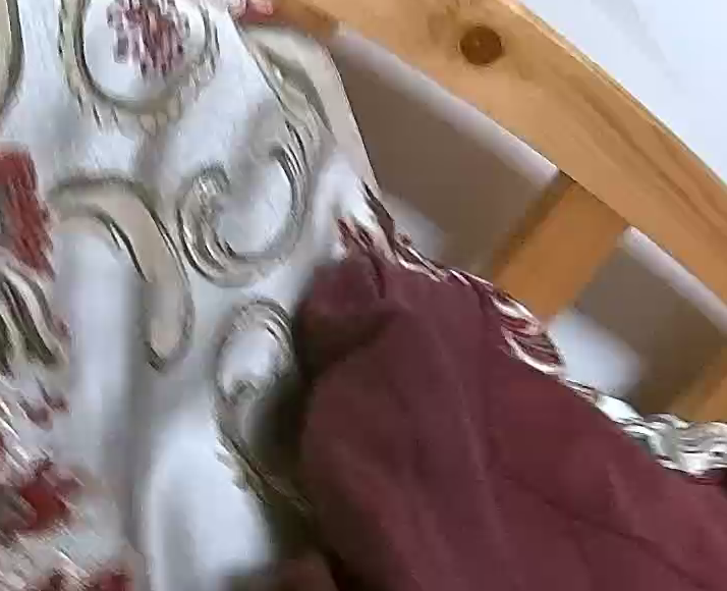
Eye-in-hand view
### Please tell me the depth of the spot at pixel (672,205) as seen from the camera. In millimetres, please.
394 mm

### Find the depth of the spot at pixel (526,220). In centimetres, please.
39.7 cm

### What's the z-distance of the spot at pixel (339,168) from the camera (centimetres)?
31.8 cm

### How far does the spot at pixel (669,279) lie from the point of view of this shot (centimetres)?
44.5 cm

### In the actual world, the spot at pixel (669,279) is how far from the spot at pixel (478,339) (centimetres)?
18.4 cm

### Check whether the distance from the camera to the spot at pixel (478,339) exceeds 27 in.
no

